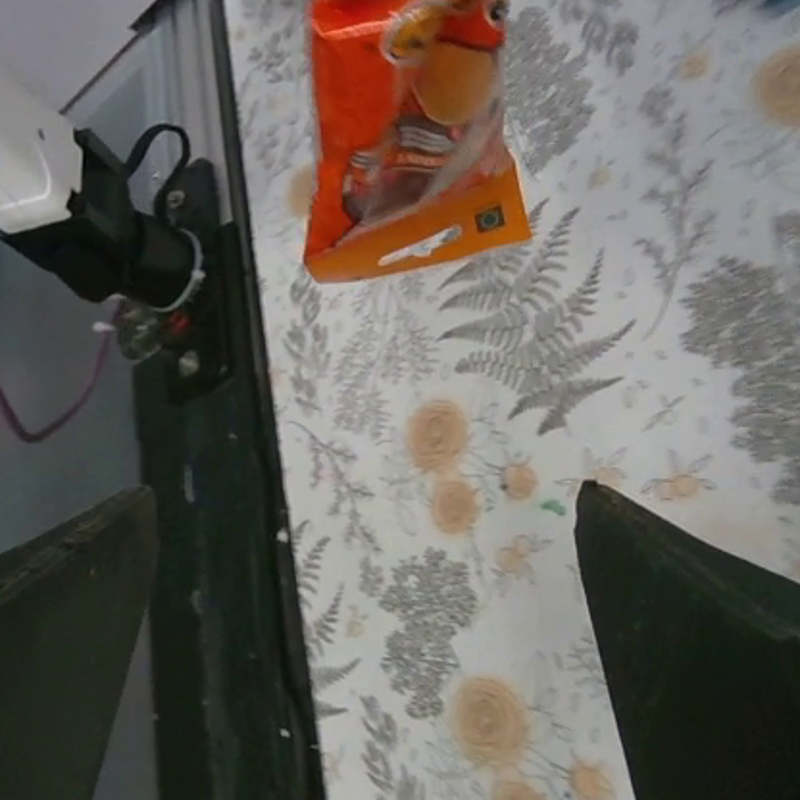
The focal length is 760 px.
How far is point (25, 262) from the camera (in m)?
0.776
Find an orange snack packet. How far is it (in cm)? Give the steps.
Pixel: (418, 175)
Edges: (316, 108), (502, 108)
Size in the image = 502 - 316 = 186 px
Real size ≈ 4.3 cm
Distance from the camera = focal length · real size / size in the image = 760 · 4.3 / 186 = 17.6 cm
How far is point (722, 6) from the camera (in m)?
0.364
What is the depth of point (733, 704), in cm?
8.5
